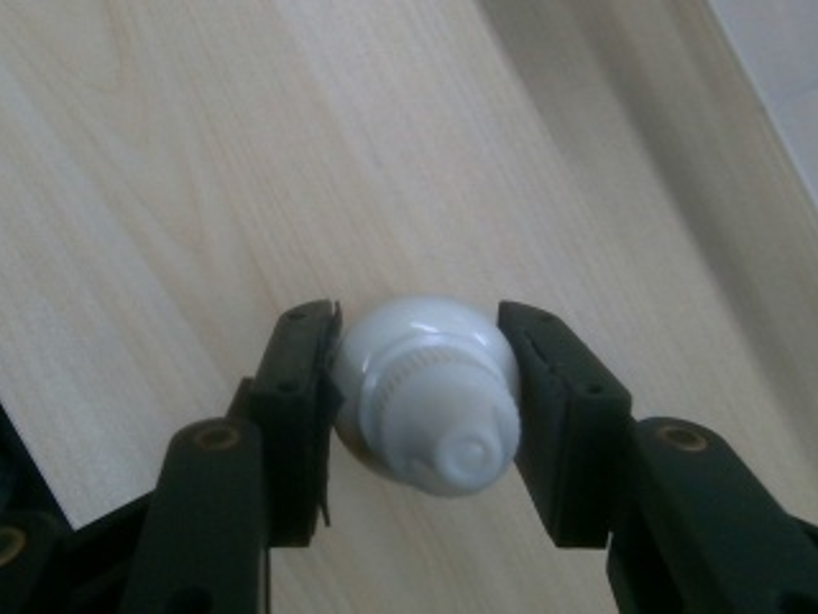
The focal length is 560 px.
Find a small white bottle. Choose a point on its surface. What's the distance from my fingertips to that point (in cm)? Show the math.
Where the fingertips would meet: at (406, 339), depth ≈ 11.2 cm
Small white bottle: at (425, 367), depth ≈ 7.6 cm
Ahead = object depth - fingertip depth = 7.6 - 11.2 = -3.6 cm
Right of the fingertips ≈ 0.0 cm
Down from the fingertips ≈ 0.2 cm
Total distance = sqrt(ahead^2 + right^2 + down^2) = sqrt((-3.6)^2 + 0.0^2 + 0.2^2) = 3.6 cm
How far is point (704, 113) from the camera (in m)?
0.152
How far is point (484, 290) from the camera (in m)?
0.148
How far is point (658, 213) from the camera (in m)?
0.151
